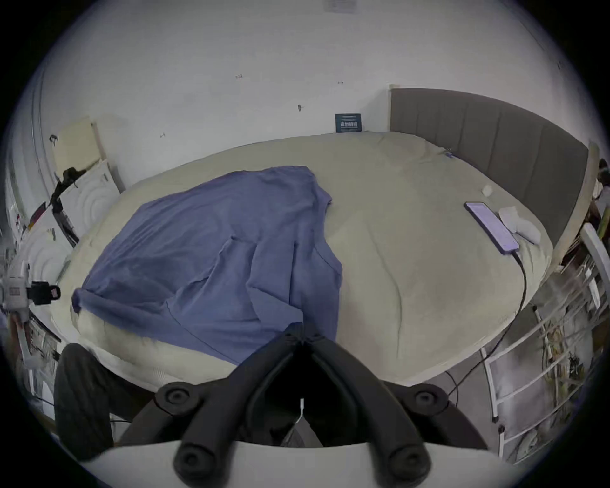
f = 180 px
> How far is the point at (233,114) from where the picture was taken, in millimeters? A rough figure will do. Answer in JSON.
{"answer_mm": 889}
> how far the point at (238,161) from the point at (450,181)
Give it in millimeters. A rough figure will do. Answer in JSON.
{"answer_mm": 766}
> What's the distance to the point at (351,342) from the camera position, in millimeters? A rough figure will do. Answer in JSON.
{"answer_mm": 171}
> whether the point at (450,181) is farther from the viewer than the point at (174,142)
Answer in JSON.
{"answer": false}
